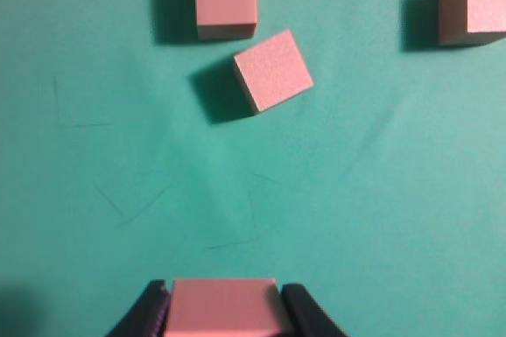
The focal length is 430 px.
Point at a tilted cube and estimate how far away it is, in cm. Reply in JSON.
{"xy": [274, 70], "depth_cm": 20.8}
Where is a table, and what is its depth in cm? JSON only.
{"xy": [52, 212], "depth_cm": 24.1}
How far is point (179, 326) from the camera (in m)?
0.096
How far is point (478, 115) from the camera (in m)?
0.244
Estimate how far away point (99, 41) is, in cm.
23.6
